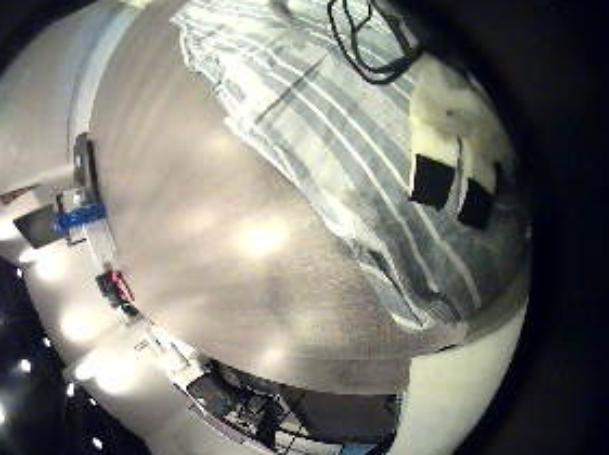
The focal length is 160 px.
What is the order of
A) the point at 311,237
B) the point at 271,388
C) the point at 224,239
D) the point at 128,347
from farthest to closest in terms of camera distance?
1. the point at 128,347
2. the point at 271,388
3. the point at 224,239
4. the point at 311,237

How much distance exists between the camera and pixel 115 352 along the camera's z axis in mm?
1286

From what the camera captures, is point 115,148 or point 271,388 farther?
point 271,388

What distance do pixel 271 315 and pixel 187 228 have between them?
0.174 metres

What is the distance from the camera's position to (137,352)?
1.742 meters

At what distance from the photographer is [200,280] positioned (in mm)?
215

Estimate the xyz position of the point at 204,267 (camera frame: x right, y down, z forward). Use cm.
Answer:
(-14.4, 5.9, 20.3)

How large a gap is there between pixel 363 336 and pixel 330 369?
0.274 ft

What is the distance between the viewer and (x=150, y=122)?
0.160 meters

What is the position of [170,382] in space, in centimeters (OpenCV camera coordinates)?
(-296.8, 397.0, 191.1)

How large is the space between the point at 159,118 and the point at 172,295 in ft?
1.233

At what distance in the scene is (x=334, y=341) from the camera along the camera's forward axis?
0.561 feet

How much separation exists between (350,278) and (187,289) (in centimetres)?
28.2

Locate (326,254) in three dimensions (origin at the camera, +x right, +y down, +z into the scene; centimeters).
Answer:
(2.0, 2.4, 15.1)

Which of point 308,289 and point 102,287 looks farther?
point 102,287

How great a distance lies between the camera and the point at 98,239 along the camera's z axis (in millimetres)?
280

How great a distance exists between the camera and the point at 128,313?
2198 mm

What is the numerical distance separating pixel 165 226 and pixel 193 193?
0.108 m

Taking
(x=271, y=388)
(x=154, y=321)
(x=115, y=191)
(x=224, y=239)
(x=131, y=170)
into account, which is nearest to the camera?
(x=224, y=239)

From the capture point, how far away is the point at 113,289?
1.908 meters

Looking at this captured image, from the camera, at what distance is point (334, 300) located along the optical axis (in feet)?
0.522

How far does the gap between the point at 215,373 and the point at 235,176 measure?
1.457 m

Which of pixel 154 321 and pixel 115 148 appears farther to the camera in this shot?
pixel 154 321
